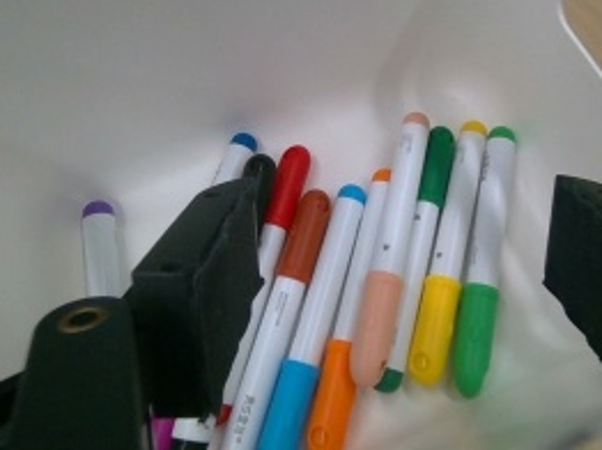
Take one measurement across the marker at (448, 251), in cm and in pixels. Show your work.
True span ≈ 13.5 cm
Endpoints: (423, 381), (473, 122)
Apparent span = √((473 − 423)² + (381 − 122)²) = 264 px
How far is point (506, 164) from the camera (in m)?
0.259
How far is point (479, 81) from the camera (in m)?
0.262
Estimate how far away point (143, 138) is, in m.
0.238
